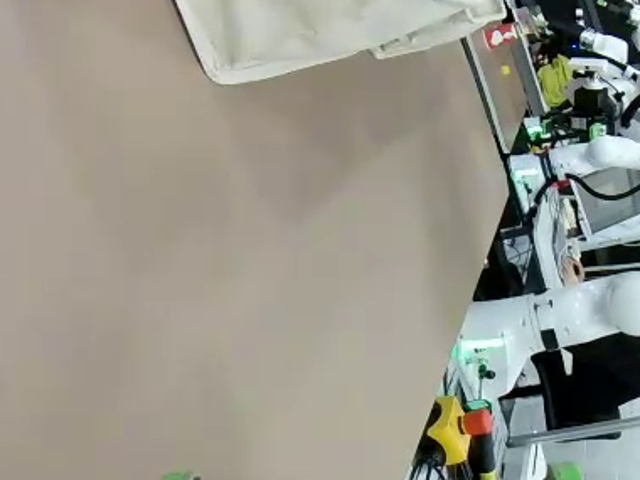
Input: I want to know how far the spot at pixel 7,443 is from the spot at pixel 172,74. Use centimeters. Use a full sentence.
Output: The straight-line distance between the spot at pixel 7,443 and the spot at pixel 172,74 is 21 centimeters.
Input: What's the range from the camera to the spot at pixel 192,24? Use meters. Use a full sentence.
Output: The range from the camera to the spot at pixel 192,24 is 0.35 meters.
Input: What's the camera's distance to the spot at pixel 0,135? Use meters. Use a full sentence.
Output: The spot at pixel 0,135 appears at a camera distance of 0.22 meters.
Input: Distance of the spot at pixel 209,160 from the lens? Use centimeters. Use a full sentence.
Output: The range from the camera to the spot at pixel 209,160 is 34 centimeters.
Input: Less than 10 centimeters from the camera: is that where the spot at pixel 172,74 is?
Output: no
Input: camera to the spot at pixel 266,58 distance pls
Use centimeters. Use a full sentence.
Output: Relative to the camera, the spot at pixel 266,58 sits at a depth of 36 centimeters.
